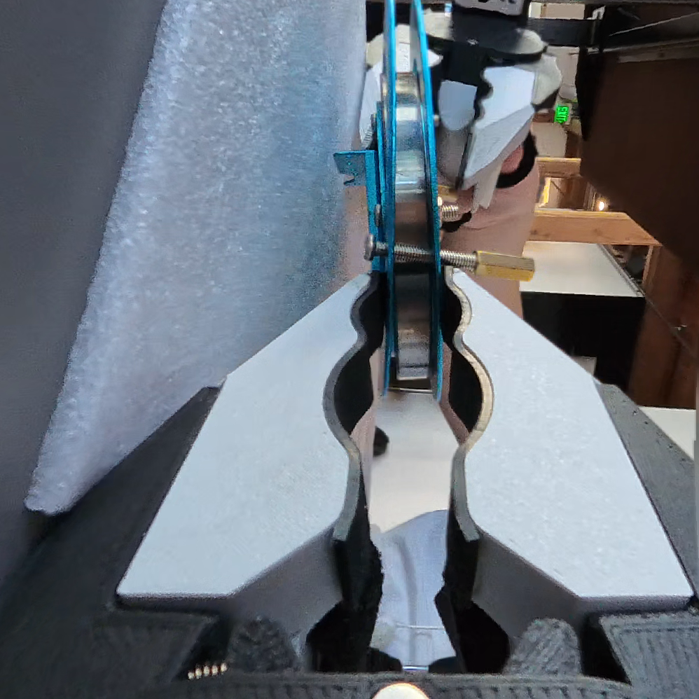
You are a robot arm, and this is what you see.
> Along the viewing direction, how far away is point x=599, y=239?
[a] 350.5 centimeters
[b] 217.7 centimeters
a
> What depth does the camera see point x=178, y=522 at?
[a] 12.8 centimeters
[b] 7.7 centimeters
b
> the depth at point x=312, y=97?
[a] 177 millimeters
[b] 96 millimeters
a
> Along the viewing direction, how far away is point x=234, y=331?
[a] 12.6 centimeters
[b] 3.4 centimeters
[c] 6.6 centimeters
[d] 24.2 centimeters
a
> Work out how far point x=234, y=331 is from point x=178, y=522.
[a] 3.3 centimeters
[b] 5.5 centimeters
b
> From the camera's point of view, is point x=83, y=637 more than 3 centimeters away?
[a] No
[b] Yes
b
